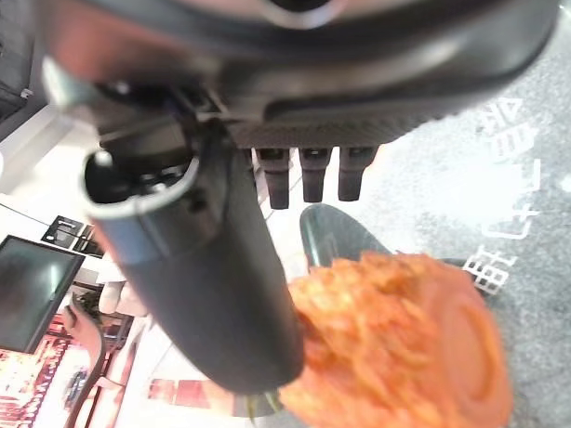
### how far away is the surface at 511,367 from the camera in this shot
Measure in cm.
11

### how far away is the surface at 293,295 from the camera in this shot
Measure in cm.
11

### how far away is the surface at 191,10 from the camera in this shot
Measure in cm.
4

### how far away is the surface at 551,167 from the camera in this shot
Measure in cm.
13

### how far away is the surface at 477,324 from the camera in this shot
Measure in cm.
11

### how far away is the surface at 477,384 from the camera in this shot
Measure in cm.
10

